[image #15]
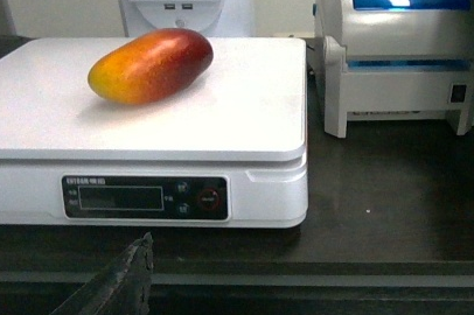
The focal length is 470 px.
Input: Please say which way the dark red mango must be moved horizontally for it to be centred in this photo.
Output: Right
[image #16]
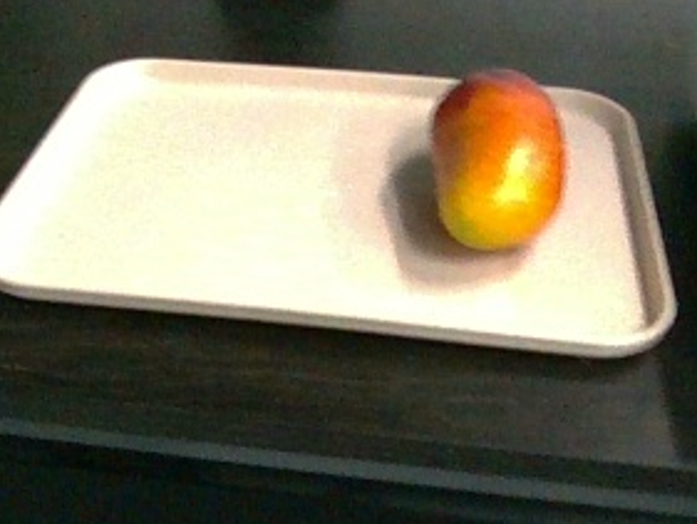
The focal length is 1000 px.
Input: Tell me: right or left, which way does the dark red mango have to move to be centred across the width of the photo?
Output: Left
